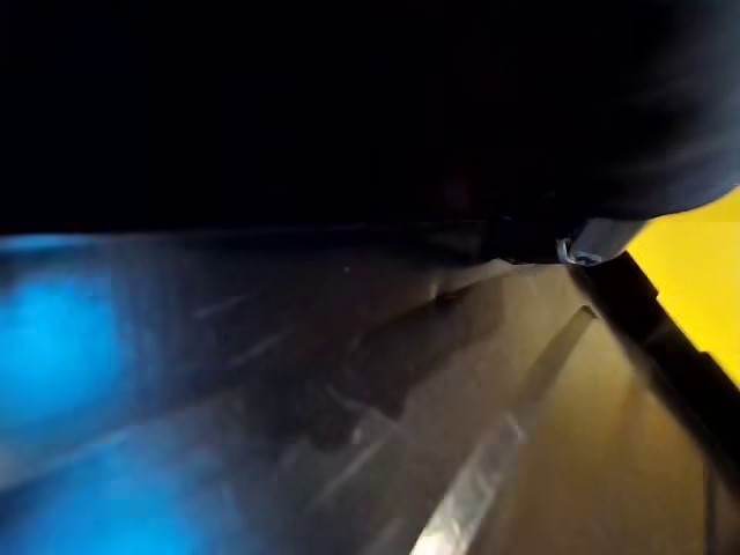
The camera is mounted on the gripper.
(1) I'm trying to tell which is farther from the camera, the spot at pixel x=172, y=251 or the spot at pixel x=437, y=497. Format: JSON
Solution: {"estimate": "spot at pixel x=437, y=497"}
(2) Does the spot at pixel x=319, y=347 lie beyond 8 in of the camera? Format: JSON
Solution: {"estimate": false}
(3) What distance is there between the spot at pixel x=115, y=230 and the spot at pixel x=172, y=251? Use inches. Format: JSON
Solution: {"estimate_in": 0.4}
